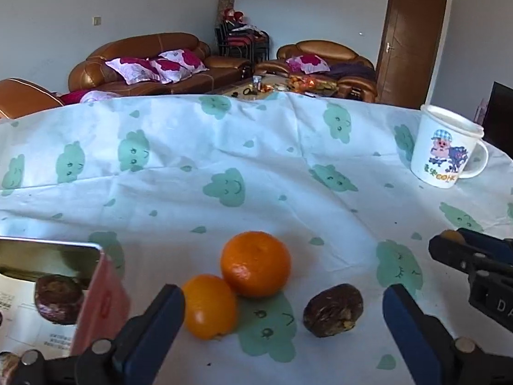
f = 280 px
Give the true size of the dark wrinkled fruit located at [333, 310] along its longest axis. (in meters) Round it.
Roughly 0.04 m at its longest.
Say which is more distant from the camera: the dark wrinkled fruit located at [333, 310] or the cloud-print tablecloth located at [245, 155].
The cloud-print tablecloth, it's more distant.
